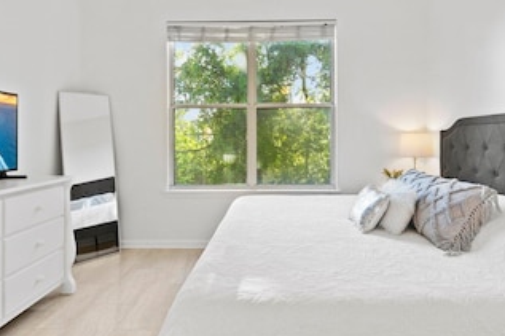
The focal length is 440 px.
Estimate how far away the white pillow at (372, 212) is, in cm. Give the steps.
Edge pixels: (378, 188), (358, 230)
True size ~ 23.4 cm
Size in the image = sqrt((378 - 358)**2 + (230 - 188)**2) = 47 px
Depth = focal length * true size / size in the image = 440 * 23.4 / 47 = 219.1 cm
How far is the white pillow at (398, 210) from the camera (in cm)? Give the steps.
Edge pixels: (399, 179), (397, 235)
True size ~ 27.4 cm
Size in the image = sqrt((399 - 397)**2 + (235 - 179)**2) = 56 px
Depth = focal length * true size / size in the image = 440 * 27.4 / 56 = 215.3 cm
